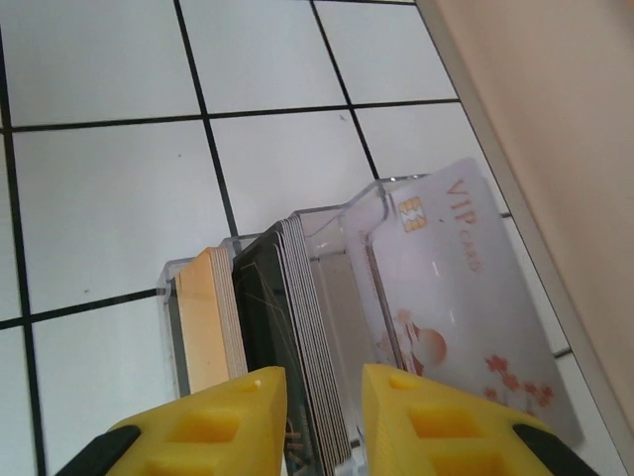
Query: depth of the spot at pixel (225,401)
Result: 7.1 centimetres from the camera.
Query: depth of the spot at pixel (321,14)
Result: 29.4 centimetres from the camera.
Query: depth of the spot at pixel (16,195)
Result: 18.9 centimetres from the camera.
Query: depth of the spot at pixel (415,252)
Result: 12.5 centimetres from the camera.
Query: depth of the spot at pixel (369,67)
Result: 29.0 centimetres from the camera.
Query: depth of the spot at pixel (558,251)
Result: 28.1 centimetres from the camera.
